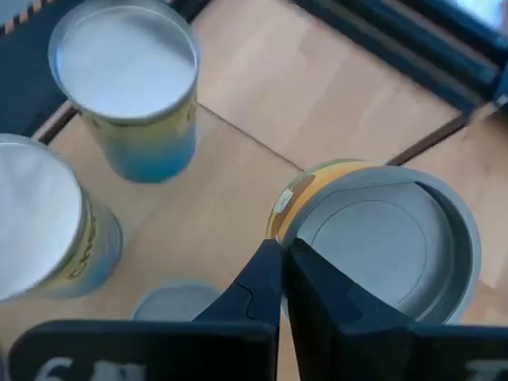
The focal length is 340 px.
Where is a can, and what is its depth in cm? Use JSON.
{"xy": [122, 47], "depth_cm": 16.4}
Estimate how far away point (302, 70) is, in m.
0.346
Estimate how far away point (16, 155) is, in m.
0.142
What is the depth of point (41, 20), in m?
0.309
